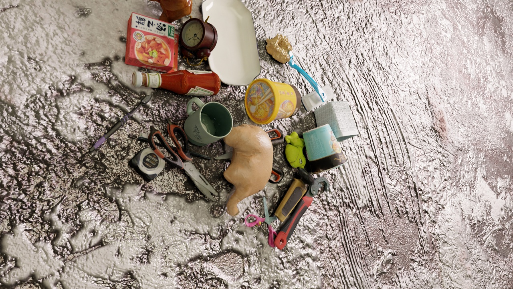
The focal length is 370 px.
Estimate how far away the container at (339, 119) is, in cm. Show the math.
Edges: (328, 102), (341, 141)
Physical size parallel to the image plane: about 12.4 cm
Size in the image = sqrt((341 - 328)^2 + (141 - 102)^2) = 41 px
Depth = focal length * physical size / size in the image = 370 * 12.4 / 41 = 111.9 cm
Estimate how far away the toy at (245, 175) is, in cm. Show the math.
Edges: (238, 125), (237, 214)
Physical size parallel to the image plane: about 21.7 cm
Size in the image = sqrt((238 - 237)^2 + (214 - 125)^2) = 89 px
Depth = focal length * physical size / size in the image = 370 * 21.7 / 89 = 90.2 cm
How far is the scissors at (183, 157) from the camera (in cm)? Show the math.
Edges: (170, 123), (213, 201)
Physical size parallel to the image plane: about 20.4 cm
Size in the image = sqrt((213 - 170)^2 + (201 - 123)^2) = 89 px
Depth = focal length * physical size / size in the image = 370 * 20.4 / 89 = 84.8 cm
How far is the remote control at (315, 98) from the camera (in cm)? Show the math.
Edges: (303, 105), (333, 90)
Physical size parallel to the image plane: about 10.2 cm
Size in the image = sqrt((333 - 303)^2 + (105 - 90)^2) = 34 px
Depth = focal length * physical size / size in the image = 370 * 10.2 / 34 = 111.0 cm
